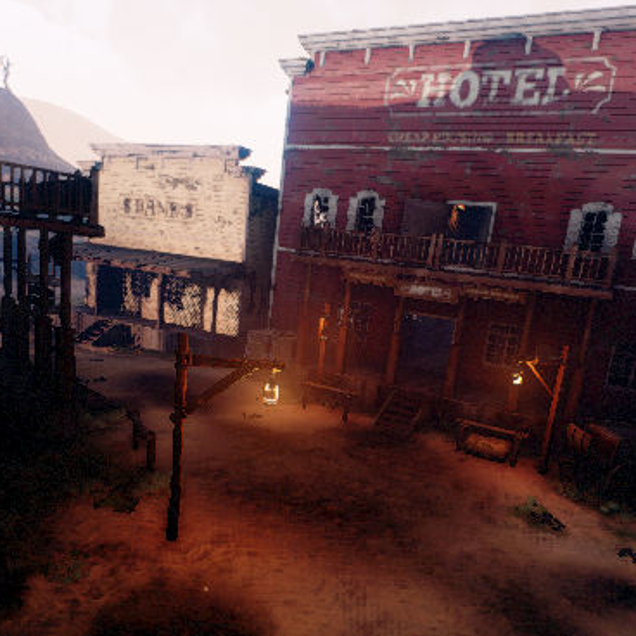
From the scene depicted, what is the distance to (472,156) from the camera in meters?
19.6

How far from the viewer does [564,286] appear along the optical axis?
15.0 metres

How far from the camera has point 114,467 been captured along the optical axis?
11298mm

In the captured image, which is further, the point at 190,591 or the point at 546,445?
the point at 546,445

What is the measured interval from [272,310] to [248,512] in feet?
47.5

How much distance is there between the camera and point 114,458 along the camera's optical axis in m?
11.9

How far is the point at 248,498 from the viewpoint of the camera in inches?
418

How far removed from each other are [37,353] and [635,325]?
16973 mm

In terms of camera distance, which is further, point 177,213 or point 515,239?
point 177,213

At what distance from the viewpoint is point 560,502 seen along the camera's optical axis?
11997 millimetres

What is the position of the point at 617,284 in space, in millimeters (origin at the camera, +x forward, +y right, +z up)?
(17295, 9424, 983)

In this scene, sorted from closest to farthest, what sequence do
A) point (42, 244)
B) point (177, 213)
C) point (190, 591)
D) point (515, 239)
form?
point (190, 591) < point (42, 244) < point (515, 239) < point (177, 213)

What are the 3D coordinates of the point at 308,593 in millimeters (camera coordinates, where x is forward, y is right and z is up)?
(7597, -144, -4013)

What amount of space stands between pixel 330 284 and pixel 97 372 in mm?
9313

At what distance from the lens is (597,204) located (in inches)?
691

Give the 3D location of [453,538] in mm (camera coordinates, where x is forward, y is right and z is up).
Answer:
(9753, 2515, -4111)

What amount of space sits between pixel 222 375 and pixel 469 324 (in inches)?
372

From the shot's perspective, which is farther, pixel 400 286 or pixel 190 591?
pixel 400 286

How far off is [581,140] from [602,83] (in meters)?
1.65

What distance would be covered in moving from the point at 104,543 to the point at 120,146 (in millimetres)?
22966

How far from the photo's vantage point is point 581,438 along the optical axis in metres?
12.5

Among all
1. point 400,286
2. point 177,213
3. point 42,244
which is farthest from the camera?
point 177,213

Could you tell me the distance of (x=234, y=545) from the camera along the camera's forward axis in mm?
8756
